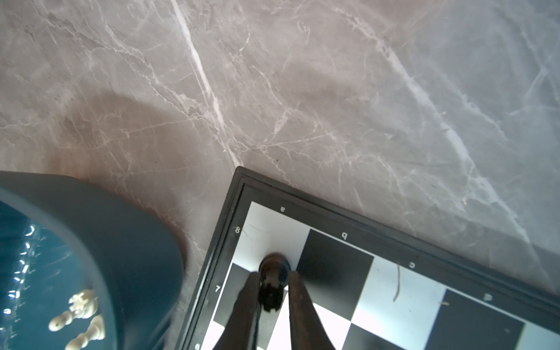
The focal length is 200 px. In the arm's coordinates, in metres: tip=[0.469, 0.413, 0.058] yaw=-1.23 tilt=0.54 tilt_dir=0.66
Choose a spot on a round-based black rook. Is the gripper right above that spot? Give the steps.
Round-based black rook: pixel (270, 295)
Where the gripper would land: (271, 281)
Gap right in the picture ~ 0.003 m
Gap up in the picture ~ 0.001 m
Picture right, in the arm's axes = (cos(yaw), sin(yaw)) = (cos(-1.23), sin(-1.23)) = (0.334, -0.942)
Picture up, in the arm's axes = (-sin(yaw), cos(yaw)) = (0.942, 0.334)
Move = gap right * picture right + gap up * picture up = 0.003 * (0.334, -0.942) + 0.001 * (0.942, 0.334) = (0.002, -0.002) m
New position = tip + move = (0.469, 0.413) + (0.002, -0.002) = (0.471, 0.411) m
Distance to move = sqrt(0.002**2 + (-0.002)**2) = 0.003 m
Lined up (within 0.02 m)? 0.003 < 0.02, so yes
